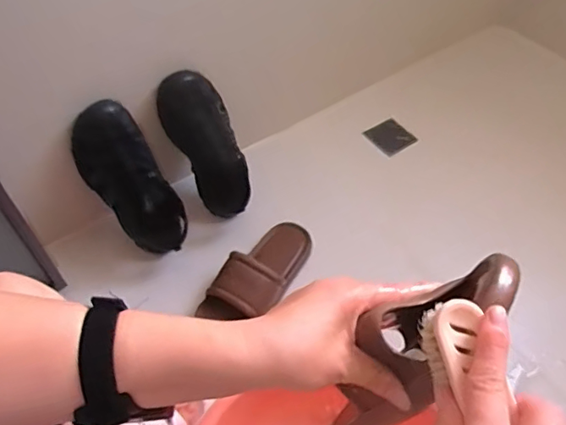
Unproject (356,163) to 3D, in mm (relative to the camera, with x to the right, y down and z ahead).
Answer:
(175, -116, 1188)

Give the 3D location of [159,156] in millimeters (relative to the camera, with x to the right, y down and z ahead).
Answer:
(-250, -114, 1008)

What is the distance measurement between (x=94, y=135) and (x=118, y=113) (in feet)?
0.183

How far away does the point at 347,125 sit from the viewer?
3.995 feet

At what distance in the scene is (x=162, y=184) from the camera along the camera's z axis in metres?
0.848

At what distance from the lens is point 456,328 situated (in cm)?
29.5

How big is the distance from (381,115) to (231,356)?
102.0 cm

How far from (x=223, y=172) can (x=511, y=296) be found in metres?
0.670

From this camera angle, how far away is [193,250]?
3.225 ft

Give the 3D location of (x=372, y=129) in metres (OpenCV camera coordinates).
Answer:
(0.220, -0.204, 1.223)

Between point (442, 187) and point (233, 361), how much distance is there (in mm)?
946

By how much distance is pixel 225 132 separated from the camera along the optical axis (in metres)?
0.894

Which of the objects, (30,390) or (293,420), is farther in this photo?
(293,420)

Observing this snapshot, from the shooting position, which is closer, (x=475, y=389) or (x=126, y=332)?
(x=475, y=389)

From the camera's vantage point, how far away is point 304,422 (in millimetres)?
750

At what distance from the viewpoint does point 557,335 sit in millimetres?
954

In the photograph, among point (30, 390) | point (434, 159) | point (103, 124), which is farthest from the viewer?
point (434, 159)

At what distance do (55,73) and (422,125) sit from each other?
0.842m

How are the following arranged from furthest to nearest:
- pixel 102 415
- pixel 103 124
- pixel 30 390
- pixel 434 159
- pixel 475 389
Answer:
pixel 434 159 → pixel 103 124 → pixel 102 415 → pixel 30 390 → pixel 475 389

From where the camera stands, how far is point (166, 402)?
32.8 cm

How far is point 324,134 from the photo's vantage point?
1.200 meters

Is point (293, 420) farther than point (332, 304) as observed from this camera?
Yes

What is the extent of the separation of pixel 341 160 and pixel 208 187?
37.7 cm
